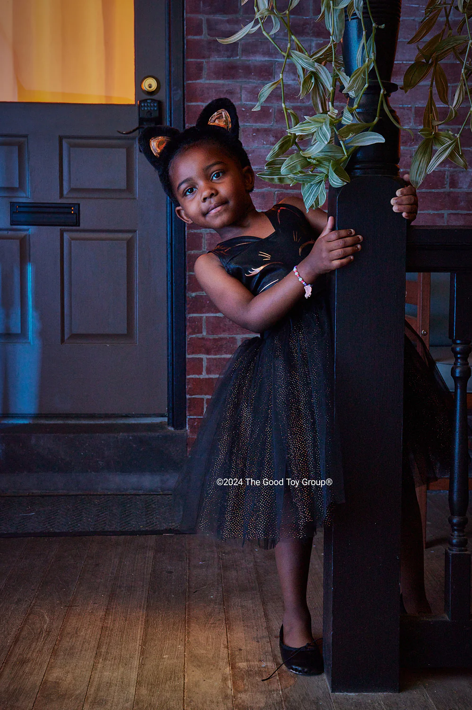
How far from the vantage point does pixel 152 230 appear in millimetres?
2691

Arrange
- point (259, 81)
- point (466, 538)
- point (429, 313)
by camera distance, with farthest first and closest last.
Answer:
point (259, 81), point (429, 313), point (466, 538)

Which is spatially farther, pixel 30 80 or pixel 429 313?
pixel 30 80

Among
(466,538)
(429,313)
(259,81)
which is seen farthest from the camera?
(259,81)

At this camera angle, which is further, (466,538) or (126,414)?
(126,414)

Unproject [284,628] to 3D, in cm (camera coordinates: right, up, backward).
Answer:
(10, -59, -138)

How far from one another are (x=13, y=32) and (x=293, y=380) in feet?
7.15

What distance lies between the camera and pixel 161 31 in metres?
2.58

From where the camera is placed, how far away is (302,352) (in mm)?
1287

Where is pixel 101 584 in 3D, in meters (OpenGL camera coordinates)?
(-0.36, -0.62, -1.74)

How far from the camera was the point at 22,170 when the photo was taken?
2.65m

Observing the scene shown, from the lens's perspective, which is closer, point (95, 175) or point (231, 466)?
point (231, 466)

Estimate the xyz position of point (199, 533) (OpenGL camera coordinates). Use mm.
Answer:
(-73, -356, -1286)

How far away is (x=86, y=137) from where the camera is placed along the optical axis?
264cm

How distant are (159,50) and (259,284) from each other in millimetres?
1636

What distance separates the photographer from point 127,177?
267 cm

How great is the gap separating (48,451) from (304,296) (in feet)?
5.48

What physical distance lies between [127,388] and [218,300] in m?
1.43

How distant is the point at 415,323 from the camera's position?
6.86 feet

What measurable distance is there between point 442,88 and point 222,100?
0.57 metres

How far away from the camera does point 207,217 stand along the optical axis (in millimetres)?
1427

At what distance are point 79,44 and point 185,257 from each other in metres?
0.99

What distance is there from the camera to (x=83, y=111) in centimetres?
263
